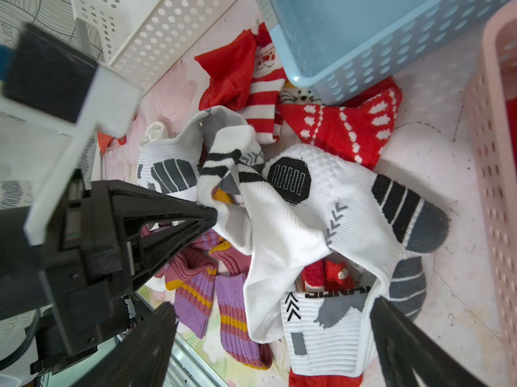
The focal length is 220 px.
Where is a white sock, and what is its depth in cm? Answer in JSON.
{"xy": [266, 231], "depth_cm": 21.5}
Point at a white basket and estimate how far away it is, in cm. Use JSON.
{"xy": [149, 31], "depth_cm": 31.2}
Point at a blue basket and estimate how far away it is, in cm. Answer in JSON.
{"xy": [343, 43], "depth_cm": 24.0}
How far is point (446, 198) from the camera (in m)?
0.203
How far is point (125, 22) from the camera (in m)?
0.451
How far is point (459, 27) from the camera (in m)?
0.178
